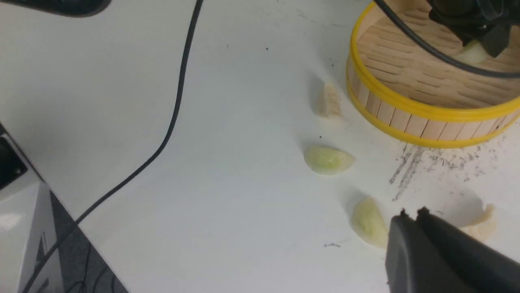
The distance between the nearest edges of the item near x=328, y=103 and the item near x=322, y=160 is 0.061 m.
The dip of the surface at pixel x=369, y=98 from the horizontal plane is 90°.
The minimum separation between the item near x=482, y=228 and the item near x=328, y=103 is 0.192 m.
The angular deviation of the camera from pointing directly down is 34°.
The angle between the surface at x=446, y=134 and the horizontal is 90°.
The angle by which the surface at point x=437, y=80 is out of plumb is 88°.
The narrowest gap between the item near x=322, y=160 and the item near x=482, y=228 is 0.129 m.
